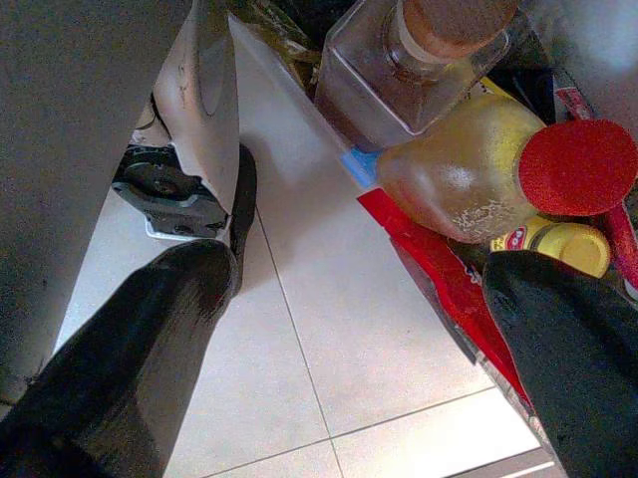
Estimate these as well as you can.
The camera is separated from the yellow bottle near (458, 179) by 17.3 cm.
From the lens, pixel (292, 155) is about 57.2 cm away.
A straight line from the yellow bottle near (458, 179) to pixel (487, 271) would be 8.5 cm long.
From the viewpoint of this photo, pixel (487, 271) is 9.7 cm away.
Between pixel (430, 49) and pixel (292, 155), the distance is 44.9 cm.
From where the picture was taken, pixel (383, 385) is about 61.7 cm away.
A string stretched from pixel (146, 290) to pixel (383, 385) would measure 60.5 cm.
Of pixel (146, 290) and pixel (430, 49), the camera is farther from pixel (430, 49).
